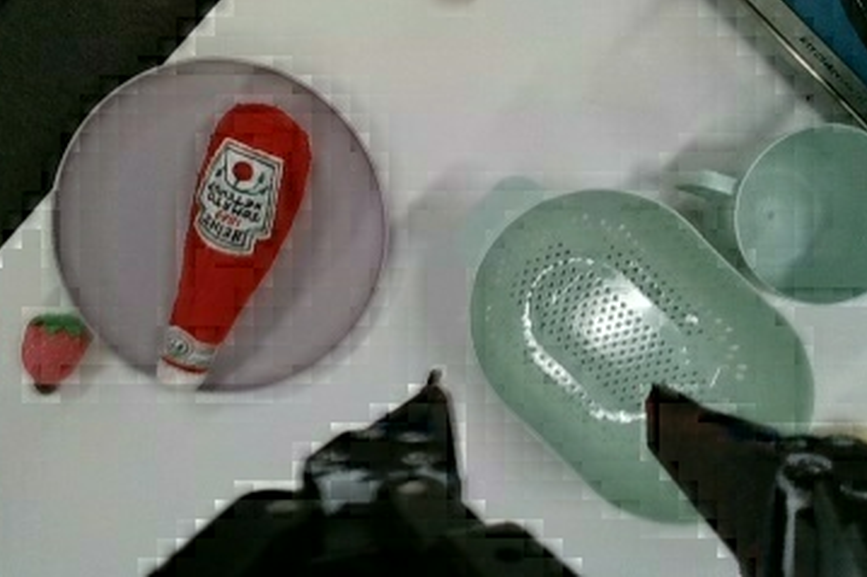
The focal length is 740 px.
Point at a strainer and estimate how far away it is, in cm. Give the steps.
Position in the image: (629, 334)
Opposite edges: (543, 436), (721, 258)
Size in pixels = √((721 - 543)² + (436 - 258)²) = 252 px
Real size ≈ 17.8 cm
Depth = focal length × real size / size in pixels = 740 × 17.8 / 252 = 52.3 cm
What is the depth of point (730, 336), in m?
0.536
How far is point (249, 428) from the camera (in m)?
0.569
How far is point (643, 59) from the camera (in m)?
0.586
